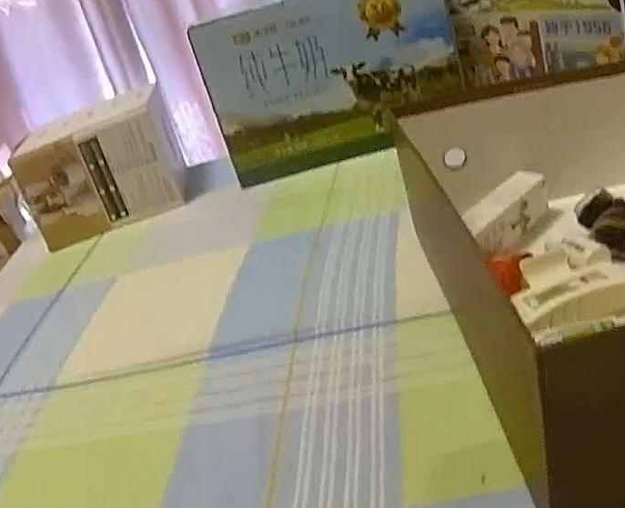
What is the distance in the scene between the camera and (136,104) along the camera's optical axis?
2.496ft

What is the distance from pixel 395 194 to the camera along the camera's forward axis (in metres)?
0.666

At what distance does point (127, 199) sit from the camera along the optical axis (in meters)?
0.786

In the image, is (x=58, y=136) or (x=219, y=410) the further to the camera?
(x=58, y=136)

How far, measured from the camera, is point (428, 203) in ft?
1.415

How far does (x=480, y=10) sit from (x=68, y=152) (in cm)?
49.0

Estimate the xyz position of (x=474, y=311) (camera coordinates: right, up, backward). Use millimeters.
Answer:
(85, -29, -352)

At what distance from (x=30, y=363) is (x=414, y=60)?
0.502 meters

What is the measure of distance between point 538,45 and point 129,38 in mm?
1202

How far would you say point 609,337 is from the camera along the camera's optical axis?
22.4cm

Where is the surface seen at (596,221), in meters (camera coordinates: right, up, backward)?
(0.200, 0.030, -0.458)

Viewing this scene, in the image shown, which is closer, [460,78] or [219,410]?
[219,410]

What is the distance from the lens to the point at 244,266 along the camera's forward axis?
621mm

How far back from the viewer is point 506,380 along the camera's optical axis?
303 mm

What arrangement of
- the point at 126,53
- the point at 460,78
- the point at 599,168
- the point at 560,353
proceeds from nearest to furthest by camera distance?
the point at 560,353 → the point at 599,168 → the point at 460,78 → the point at 126,53

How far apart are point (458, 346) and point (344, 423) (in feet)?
0.307

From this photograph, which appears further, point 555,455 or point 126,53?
point 126,53

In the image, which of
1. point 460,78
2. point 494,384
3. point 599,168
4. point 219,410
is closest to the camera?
point 494,384

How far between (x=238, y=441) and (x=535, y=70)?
0.550 metres

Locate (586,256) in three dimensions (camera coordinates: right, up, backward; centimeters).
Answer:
(18.5, 0.4, -44.1)

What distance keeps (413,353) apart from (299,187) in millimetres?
345

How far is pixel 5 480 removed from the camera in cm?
44.4

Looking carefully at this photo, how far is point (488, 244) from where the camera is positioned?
1.599ft
